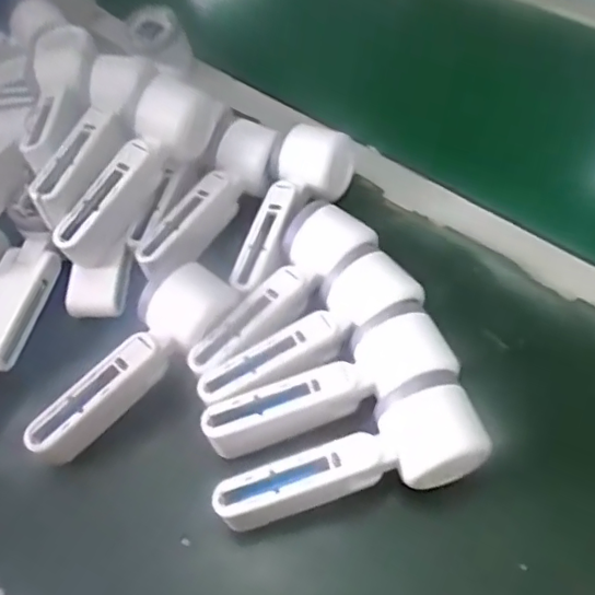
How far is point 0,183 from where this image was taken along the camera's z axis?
1.585 ft

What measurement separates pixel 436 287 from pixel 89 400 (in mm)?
273

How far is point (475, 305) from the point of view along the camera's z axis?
0.490 meters

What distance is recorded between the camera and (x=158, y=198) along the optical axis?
0.505 m

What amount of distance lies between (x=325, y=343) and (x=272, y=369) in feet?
0.130

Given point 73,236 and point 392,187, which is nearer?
point 73,236

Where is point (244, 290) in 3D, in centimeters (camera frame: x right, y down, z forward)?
(-3.8, -0.5, 45.2)

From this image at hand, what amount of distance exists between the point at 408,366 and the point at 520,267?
0.514ft

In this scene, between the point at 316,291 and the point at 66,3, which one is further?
the point at 66,3

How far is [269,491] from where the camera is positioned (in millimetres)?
372

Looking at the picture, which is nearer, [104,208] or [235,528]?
[235,528]

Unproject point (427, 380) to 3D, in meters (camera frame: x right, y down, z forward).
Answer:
(0.081, 0.052, 0.399)

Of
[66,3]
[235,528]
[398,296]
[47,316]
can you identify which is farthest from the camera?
[66,3]

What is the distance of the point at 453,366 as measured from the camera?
411mm

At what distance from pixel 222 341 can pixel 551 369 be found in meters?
0.234

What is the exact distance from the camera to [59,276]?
487 mm

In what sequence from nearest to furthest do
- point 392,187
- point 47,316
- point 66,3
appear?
point 47,316 < point 392,187 < point 66,3

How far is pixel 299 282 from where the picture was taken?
45.3 cm

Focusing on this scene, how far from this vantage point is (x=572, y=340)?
45.5 cm

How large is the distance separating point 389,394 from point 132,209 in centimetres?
24.0

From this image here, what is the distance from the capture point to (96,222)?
0.461 metres

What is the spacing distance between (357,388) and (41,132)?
0.975ft

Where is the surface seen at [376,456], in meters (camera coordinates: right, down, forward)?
(0.048, 0.096, 0.381)
